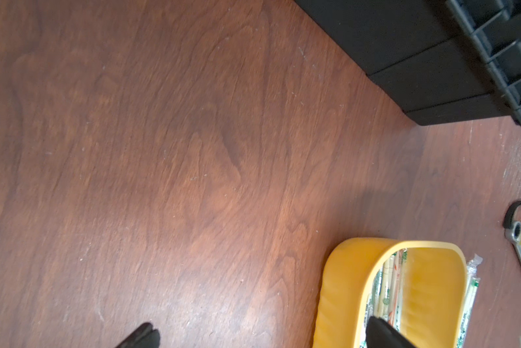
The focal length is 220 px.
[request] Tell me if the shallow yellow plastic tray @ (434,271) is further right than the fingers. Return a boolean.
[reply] True
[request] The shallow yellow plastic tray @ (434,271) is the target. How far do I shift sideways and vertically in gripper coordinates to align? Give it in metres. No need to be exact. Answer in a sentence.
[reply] To center the shallow yellow plastic tray @ (434,271) on the tool axis, the gripper moves 0.20 meters to the right and 0.10 meters down.
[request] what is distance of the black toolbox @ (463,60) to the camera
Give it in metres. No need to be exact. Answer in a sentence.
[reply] I'd estimate 0.17 meters.
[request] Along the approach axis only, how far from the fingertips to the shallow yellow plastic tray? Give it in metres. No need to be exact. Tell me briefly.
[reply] Something like 0.14 meters.
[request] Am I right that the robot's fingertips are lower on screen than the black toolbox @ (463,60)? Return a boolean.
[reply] True.
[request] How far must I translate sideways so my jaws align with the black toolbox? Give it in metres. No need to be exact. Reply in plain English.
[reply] 0.15 meters to the right to line up with the black toolbox.
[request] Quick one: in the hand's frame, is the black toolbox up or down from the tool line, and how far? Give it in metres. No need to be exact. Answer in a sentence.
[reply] Go 0.10 meters up.
